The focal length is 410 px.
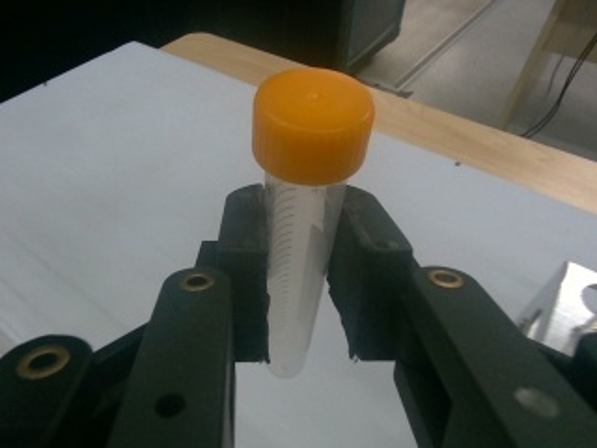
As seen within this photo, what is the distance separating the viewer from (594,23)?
1.154m

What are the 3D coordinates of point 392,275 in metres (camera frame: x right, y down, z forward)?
(0.017, 0.010, 0.077)

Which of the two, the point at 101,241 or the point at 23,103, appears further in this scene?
the point at 23,103

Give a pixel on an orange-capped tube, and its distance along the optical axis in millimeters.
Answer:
(303, 213), 72 millimeters

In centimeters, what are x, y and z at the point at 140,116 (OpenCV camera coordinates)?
(-15.0, -10.2, 37.6)

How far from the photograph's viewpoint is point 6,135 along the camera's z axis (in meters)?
0.348

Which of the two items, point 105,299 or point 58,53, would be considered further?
point 58,53

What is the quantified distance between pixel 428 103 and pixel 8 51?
1485 mm

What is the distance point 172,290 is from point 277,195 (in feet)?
0.080

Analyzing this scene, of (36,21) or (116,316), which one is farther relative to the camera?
(36,21)

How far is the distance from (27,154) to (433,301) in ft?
1.234

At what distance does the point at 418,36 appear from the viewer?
213.5 centimetres

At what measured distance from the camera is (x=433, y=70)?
1.904m

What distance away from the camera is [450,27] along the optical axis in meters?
2.233

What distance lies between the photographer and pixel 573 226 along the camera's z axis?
305mm

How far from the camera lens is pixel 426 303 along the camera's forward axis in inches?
2.69

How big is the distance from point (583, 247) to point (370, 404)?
19.3 cm

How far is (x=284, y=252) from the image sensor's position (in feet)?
0.268
